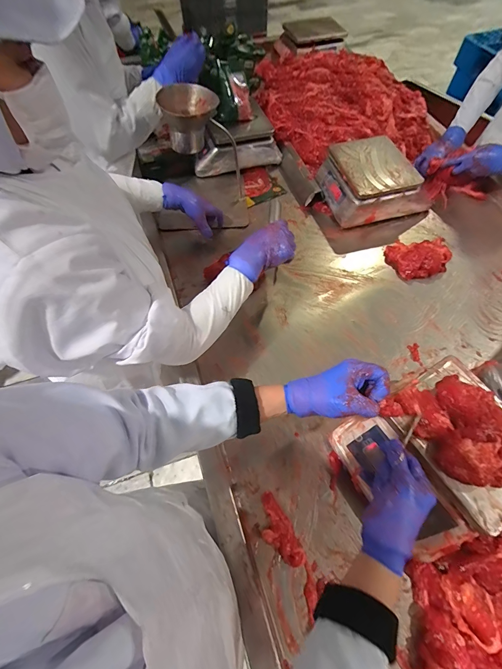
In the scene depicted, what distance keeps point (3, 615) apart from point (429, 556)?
0.54 meters

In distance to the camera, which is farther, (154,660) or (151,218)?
(151,218)

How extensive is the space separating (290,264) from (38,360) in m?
0.58

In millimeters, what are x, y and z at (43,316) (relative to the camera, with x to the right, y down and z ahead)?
(-240, -21, 364)

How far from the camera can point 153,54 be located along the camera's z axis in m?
1.20

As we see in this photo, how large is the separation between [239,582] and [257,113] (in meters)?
1.13

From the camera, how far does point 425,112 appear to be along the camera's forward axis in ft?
3.46

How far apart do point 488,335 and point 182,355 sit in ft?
2.24

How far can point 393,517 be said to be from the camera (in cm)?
36.6

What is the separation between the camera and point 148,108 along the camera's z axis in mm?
767

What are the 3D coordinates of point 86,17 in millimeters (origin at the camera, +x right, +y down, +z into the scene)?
(-290, -560, 554)

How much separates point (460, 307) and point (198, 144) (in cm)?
76.8

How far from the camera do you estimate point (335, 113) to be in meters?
0.99

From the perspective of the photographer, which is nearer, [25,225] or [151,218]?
[25,225]

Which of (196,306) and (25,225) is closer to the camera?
(25,225)

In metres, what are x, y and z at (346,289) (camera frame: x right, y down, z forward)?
(0.238, -0.113, 0.781)

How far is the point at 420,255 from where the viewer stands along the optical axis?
0.78 meters

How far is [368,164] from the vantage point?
84.4 centimetres

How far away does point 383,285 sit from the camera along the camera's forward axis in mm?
789

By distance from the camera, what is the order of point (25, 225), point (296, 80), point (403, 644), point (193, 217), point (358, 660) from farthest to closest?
1. point (296, 80)
2. point (193, 217)
3. point (403, 644)
4. point (25, 225)
5. point (358, 660)

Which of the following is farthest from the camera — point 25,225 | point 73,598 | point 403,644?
point 403,644

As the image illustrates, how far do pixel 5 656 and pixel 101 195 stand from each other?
545 millimetres

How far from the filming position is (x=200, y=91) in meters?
0.72
